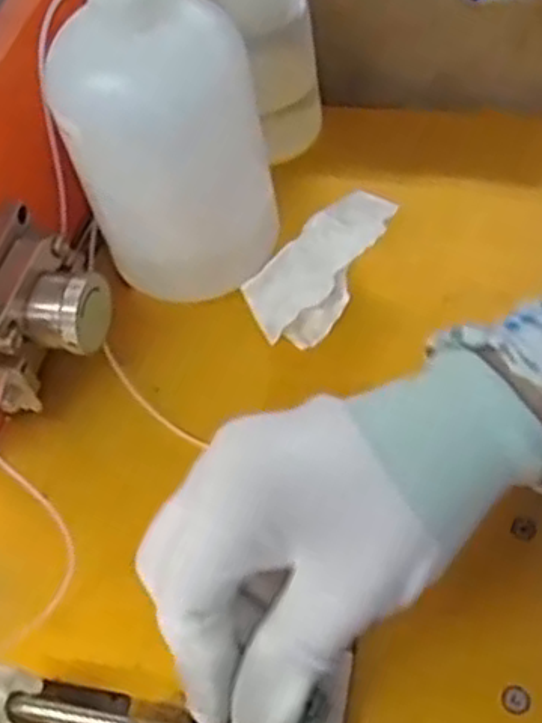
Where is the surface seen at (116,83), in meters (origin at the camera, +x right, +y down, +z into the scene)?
(-0.058, -0.105, 0.334)

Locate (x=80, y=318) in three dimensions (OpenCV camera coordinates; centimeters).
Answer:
(-7.6, -1.8, 36.5)

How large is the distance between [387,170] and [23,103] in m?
0.177

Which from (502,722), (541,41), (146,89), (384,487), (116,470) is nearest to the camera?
(384,487)

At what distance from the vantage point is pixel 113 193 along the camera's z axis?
366 mm

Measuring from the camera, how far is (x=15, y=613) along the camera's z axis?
0.347m

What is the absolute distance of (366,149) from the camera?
17.70 inches

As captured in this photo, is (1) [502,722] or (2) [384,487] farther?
(1) [502,722]

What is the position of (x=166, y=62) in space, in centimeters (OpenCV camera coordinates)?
(-4.0, -11.3, 33.3)

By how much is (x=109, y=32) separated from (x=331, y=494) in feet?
0.613

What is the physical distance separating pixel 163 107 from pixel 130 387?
118 millimetres

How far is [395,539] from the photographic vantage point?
0.836 ft

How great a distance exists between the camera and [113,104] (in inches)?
13.36

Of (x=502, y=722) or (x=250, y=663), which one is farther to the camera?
(x=502, y=722)

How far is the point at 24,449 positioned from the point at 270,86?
0.215 m

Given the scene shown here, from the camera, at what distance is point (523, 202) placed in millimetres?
426

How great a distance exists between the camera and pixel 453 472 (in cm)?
25.3

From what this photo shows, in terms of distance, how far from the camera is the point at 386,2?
45.1 cm

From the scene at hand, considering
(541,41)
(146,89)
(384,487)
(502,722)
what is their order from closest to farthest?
(384,487) < (502,722) < (146,89) < (541,41)

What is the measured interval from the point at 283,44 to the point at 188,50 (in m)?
0.115

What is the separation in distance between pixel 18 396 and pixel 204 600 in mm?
146

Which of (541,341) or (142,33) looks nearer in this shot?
(541,341)

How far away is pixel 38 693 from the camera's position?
0.978 feet
